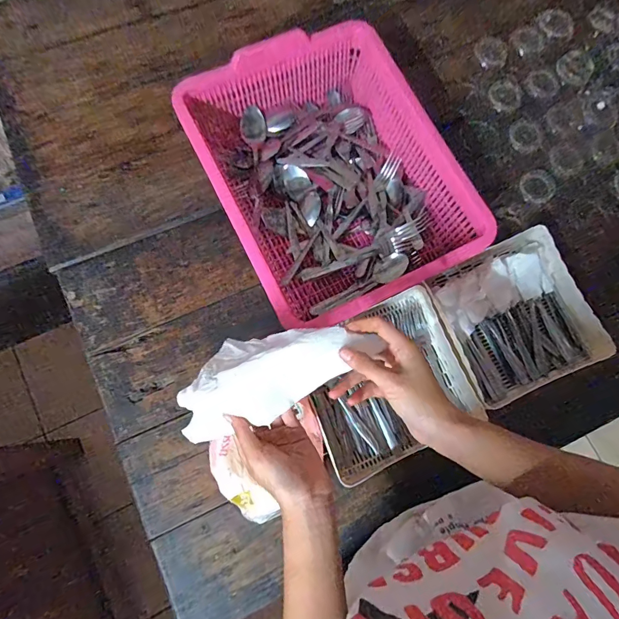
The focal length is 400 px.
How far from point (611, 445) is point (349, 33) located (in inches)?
57.04

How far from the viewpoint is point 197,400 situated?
37.3 centimetres

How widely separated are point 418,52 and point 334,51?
0.696 feet

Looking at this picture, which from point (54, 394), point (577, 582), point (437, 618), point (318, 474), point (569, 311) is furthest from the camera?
point (54, 394)

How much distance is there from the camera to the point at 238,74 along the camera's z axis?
0.593 m

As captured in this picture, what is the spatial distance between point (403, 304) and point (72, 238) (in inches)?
20.58

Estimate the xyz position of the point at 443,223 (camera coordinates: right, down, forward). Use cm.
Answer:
(20.4, -13.0, 60.8)

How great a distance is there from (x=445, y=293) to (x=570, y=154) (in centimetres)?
29.3

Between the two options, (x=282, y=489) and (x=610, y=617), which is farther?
(x=282, y=489)

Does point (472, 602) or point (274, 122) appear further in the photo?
point (274, 122)

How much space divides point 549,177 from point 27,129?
837 millimetres

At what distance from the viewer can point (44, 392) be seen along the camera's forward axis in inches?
54.09

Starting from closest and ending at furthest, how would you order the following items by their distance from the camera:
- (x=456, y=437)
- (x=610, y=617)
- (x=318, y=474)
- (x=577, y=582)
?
(x=610, y=617) → (x=577, y=582) → (x=456, y=437) → (x=318, y=474)

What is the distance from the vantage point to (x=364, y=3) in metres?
0.781

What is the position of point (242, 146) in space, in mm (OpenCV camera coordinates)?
(-101, -249, 630)

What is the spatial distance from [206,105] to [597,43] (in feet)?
2.172

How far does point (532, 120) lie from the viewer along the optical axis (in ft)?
2.006

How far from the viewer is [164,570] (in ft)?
1.720

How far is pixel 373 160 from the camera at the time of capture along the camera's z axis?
0.643 meters

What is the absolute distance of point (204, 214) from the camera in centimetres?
65.0

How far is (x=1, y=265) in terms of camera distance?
57.26 inches

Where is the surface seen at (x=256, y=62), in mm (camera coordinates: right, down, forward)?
(-75, -356, 596)
